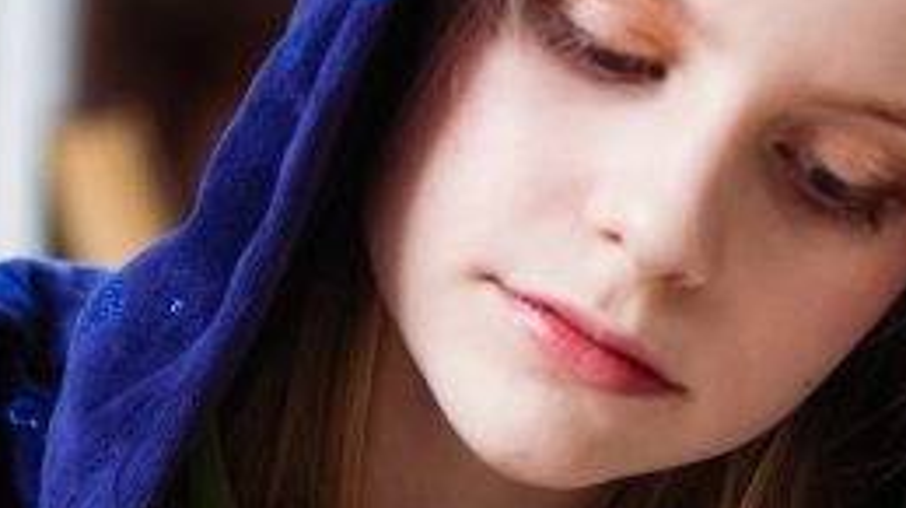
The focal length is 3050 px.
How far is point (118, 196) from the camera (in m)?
2.672
